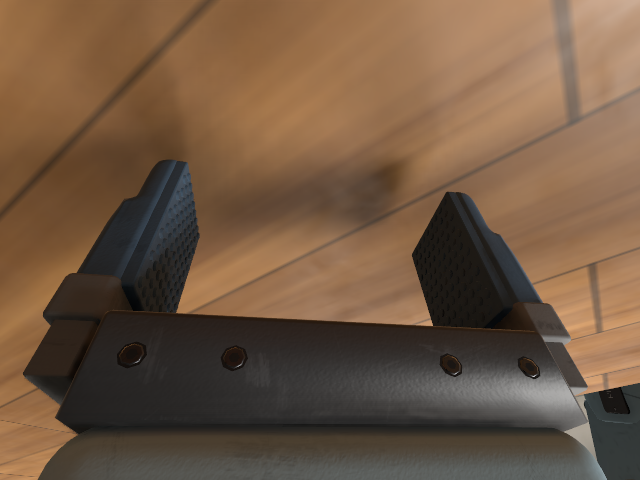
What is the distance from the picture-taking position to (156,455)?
0.048 metres

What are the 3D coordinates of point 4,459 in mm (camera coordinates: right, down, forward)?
(-480, 334, 492)

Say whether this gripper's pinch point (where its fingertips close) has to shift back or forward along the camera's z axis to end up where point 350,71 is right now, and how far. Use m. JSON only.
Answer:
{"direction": "back", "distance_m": 0.020}

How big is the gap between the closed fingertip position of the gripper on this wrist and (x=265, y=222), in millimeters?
39

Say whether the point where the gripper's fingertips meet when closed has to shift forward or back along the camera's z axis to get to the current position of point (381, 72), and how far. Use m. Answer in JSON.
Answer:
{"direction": "back", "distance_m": 0.019}

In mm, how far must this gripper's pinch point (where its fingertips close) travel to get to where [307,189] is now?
21

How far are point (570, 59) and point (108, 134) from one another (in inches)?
6.65

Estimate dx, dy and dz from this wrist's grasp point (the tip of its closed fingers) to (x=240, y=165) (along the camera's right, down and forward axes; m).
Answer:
(-0.032, -0.021, 0.005)

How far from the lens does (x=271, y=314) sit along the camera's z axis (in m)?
0.222

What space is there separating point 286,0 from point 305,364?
0.332ft

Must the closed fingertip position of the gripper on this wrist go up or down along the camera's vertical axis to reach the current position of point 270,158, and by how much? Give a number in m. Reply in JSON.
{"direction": "up", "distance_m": 0.024}

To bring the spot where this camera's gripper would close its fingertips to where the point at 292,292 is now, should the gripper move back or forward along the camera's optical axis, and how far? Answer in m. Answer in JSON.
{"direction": "forward", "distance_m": 0.074}

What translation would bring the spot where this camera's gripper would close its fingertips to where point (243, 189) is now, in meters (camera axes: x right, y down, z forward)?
(-0.033, -0.012, 0.014)

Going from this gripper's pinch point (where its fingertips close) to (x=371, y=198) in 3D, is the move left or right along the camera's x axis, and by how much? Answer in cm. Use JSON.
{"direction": "right", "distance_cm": 2.6}

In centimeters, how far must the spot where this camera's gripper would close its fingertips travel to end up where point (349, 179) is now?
2.5

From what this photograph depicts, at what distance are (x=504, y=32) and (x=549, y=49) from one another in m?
0.018

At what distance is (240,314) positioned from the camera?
221 mm

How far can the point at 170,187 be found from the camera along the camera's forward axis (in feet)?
0.328

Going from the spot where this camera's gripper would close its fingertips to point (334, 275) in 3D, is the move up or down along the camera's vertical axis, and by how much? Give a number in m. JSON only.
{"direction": "down", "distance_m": 0.031}

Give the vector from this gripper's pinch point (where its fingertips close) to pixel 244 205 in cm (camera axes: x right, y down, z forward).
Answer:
(-3.4, -0.6, 2.1)
